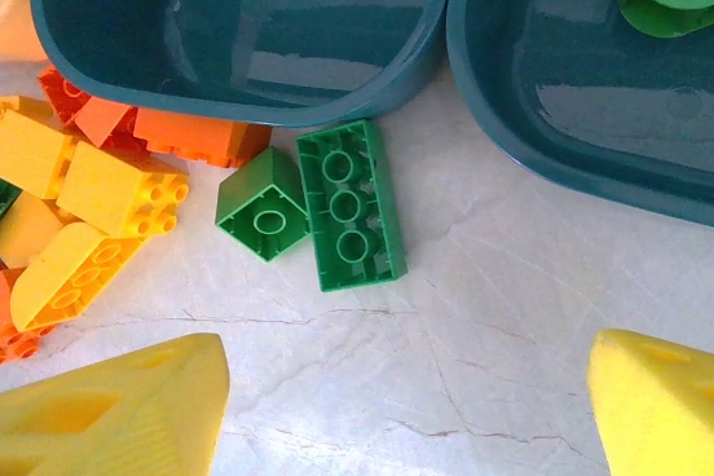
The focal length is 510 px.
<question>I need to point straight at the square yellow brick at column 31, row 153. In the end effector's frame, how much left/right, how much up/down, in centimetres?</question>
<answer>Left 17.1 centimetres; down 2.4 centimetres</answer>
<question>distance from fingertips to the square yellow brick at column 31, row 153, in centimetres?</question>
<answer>22.4 centimetres</answer>
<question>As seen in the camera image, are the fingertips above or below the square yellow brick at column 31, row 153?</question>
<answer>Below</answer>
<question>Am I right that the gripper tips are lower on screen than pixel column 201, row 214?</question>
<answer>Yep</answer>
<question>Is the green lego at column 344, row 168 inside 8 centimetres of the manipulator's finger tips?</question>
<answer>Nope</answer>
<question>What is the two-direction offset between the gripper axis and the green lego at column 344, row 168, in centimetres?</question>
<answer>Left 2.4 centimetres; down 2.0 centimetres</answer>
